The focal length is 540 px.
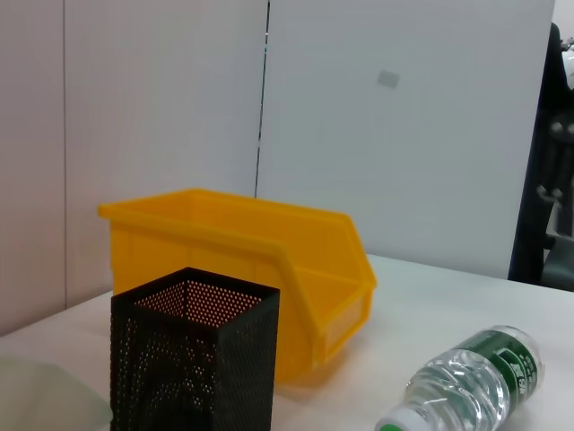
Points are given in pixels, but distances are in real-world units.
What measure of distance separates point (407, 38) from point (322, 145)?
19.5 centimetres

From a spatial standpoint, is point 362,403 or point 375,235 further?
point 375,235

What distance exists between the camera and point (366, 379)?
459mm

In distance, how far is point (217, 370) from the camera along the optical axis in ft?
0.915

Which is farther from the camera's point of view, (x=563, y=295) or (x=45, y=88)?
(x=563, y=295)

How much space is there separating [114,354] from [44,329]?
23.6 centimetres

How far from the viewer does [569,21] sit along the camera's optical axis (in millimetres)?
2300

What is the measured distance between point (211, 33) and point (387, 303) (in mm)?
411

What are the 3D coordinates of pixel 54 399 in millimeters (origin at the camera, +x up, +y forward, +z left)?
(-102, 311, 128)

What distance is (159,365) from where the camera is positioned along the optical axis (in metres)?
0.293

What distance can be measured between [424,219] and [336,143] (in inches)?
6.88

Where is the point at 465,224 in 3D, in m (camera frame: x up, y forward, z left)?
(-0.009, 0.788, -0.265)

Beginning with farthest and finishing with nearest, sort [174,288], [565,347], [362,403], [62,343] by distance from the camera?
[565,347] > [62,343] > [362,403] > [174,288]

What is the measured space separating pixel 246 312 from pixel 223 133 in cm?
52.1

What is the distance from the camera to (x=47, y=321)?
20.46 inches

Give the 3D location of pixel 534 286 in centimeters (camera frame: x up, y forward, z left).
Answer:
(-9.3, 73.9, -34.0)

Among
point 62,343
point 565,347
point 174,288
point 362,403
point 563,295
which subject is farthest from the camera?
point 563,295

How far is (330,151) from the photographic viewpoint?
2.768 ft

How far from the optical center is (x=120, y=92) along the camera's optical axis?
23.05 inches

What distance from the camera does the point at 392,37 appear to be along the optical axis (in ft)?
2.557

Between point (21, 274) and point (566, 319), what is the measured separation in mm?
581

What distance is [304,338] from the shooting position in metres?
0.404
